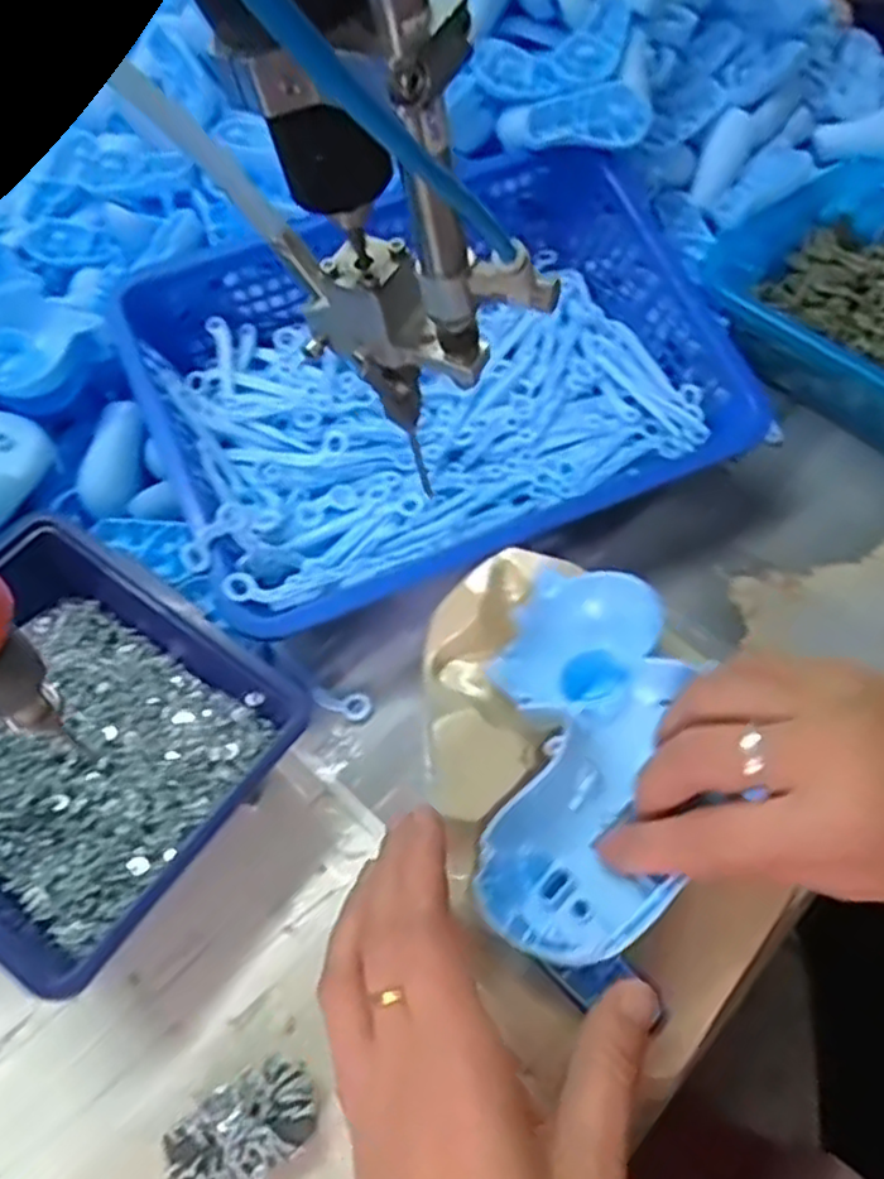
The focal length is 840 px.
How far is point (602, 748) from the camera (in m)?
0.306
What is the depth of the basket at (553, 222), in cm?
45.1
